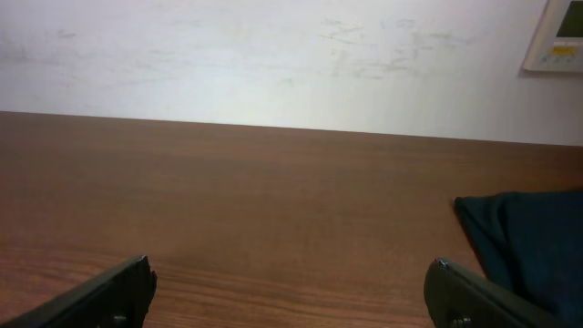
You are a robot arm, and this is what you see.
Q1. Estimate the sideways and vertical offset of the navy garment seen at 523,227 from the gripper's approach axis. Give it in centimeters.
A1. Right by 27.7 centimetres and down by 14.3 centimetres

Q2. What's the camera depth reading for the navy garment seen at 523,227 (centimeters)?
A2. Approx. 34.8 centimetres

